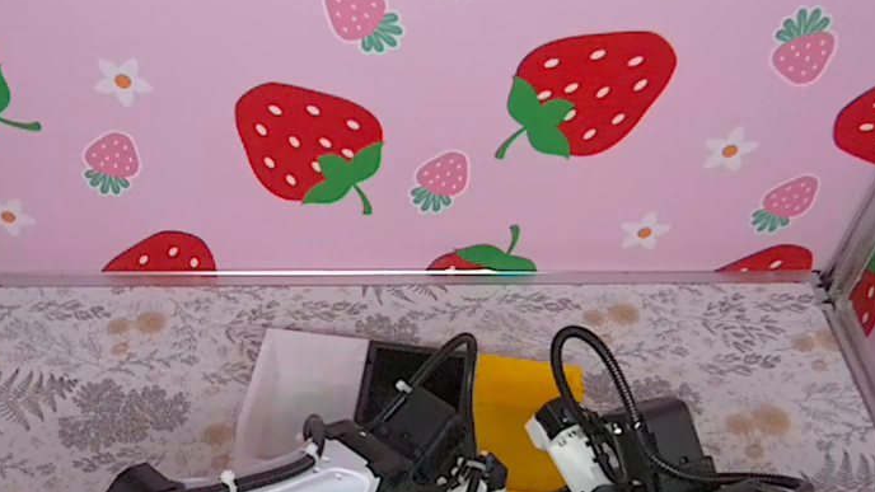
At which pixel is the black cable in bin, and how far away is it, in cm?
(403, 426), 80.2 cm
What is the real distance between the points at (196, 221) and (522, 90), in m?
0.438
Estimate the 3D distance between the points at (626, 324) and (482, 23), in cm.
42.8
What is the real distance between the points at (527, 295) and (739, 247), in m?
0.298
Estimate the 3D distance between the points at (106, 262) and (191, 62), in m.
0.337
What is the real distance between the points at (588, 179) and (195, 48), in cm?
49.9
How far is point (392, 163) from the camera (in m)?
1.151
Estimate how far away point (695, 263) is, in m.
1.282
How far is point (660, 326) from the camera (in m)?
1.193
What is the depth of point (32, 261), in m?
1.239
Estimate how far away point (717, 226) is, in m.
1.220
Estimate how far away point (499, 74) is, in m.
1.049
